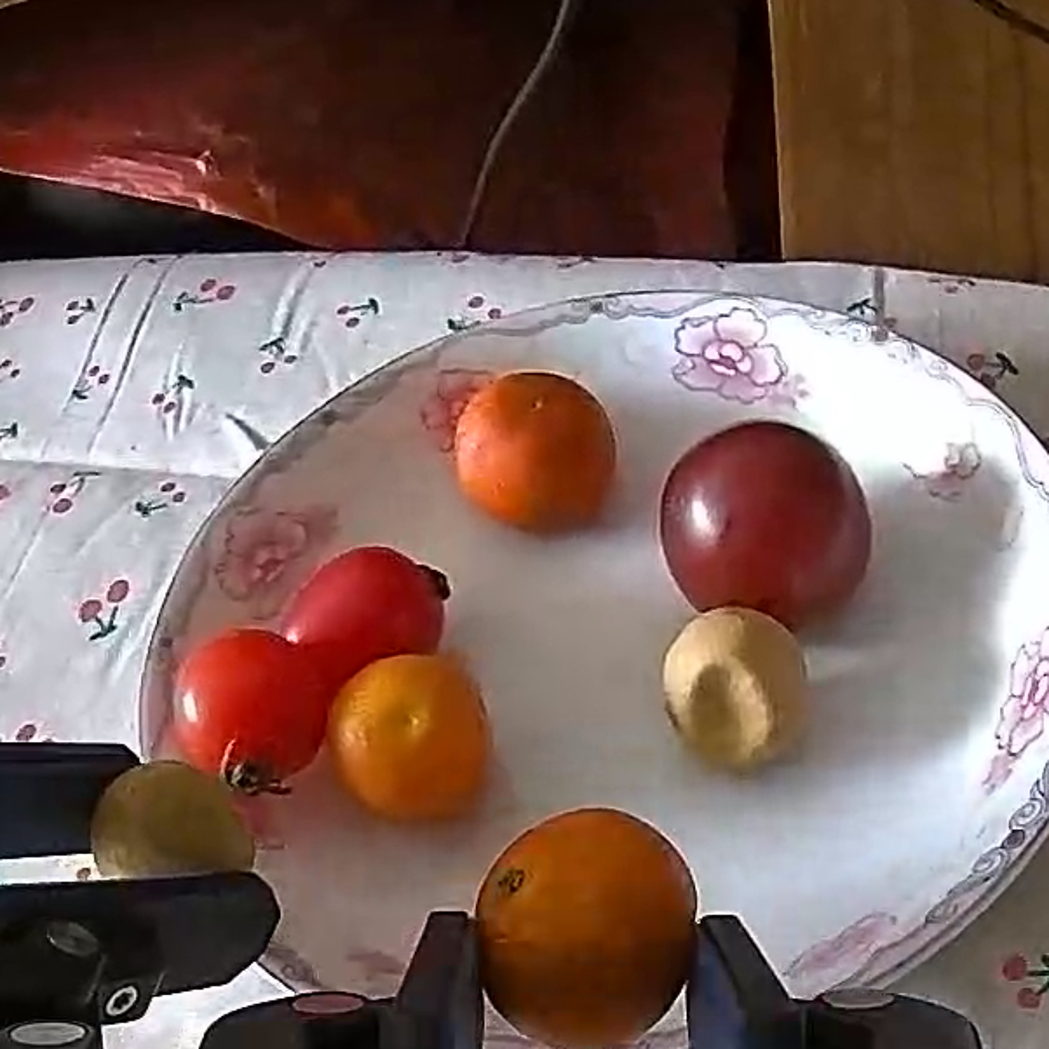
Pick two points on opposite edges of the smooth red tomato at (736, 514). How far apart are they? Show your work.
Actual span: about 4.1 cm
Edge pixels: (663, 500), (870, 542)
Apparent span = sqrt((870 - 663)^2 + (542 - 500)^2) = 211 px
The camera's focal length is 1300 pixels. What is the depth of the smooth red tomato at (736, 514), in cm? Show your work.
Depth = focal length * actual span / apparent span = 1300 * 4.1 / 211 = 25.3 cm
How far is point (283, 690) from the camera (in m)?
0.228
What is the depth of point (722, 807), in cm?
23.8
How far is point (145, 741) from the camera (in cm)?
23.3
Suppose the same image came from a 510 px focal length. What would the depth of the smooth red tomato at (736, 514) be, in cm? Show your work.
Depth = focal length * actual span / apparent span = 510 * 4.1 / 211 = 9.9 cm
